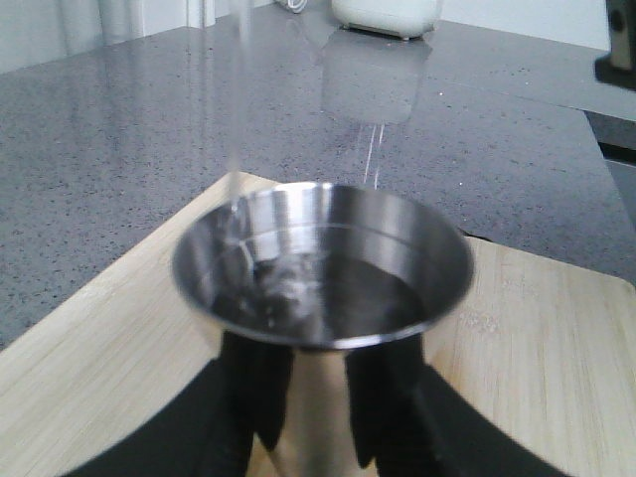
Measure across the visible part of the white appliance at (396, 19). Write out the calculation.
Physical span ~ 17.9 cm
Edge pixels: (339, 19), (435, 19)
Span in pixels = 435 - 339 = 96 px
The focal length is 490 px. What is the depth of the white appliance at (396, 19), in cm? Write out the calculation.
Depth = focal length * physical span / span in pixels = 490 * 17.9 / 96 = 91.4 cm
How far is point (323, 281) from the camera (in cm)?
10.1
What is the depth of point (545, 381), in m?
0.23
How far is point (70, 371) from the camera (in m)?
0.20
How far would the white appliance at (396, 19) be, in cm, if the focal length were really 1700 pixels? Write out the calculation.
Depth = focal length * physical span / span in pixels = 1700 * 17.9 / 96 = 317.0 cm
